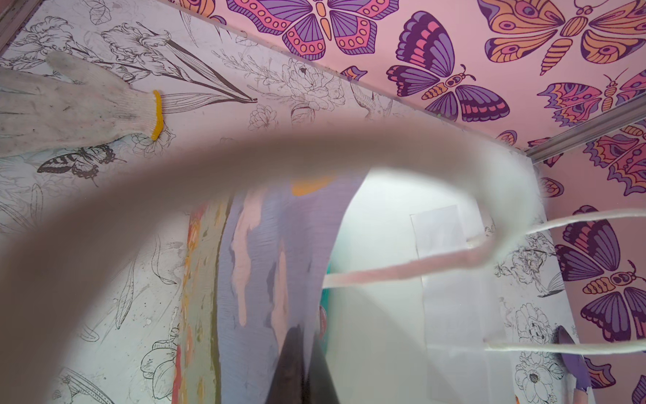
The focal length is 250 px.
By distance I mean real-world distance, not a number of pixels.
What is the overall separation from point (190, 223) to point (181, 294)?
0.088 m

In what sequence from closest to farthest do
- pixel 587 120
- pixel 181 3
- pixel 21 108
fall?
pixel 21 108
pixel 181 3
pixel 587 120

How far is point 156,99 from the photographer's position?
348mm

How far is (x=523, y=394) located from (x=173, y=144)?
721mm

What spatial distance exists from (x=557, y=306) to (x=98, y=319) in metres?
0.848

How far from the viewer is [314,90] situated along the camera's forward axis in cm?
50.6

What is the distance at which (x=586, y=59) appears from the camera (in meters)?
0.546

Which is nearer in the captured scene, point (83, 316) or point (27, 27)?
point (83, 316)

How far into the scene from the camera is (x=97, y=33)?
0.357 metres

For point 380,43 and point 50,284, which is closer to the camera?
point 50,284

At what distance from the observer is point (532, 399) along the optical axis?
48.3 centimetres

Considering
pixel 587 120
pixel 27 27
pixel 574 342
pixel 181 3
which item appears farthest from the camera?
pixel 587 120

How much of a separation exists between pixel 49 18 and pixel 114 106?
176 mm

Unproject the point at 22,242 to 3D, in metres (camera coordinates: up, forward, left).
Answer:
(-0.044, 0.249, 0.343)

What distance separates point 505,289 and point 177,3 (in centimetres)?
84.9

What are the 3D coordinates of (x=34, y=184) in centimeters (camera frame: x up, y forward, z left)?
(2.0, 26.9, 35.4)

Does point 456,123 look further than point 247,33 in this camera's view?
Yes

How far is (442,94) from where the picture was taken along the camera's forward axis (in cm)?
62.5

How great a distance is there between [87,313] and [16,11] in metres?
0.429

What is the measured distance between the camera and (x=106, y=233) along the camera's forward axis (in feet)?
0.936

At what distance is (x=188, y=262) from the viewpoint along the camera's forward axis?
279 millimetres

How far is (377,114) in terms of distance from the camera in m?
0.559

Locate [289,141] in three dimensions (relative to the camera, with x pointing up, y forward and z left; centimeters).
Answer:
(10.1, 44.0, 6.3)
